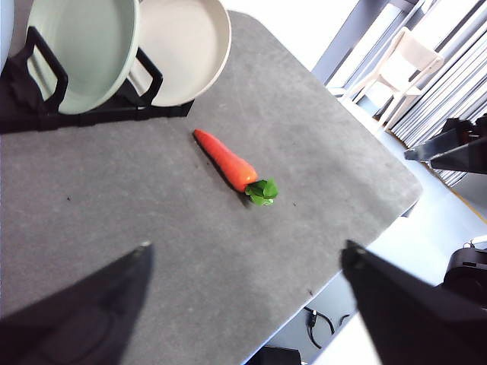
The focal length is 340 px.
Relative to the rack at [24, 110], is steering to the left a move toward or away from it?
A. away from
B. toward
B.
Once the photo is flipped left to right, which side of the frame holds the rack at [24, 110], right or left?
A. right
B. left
A.
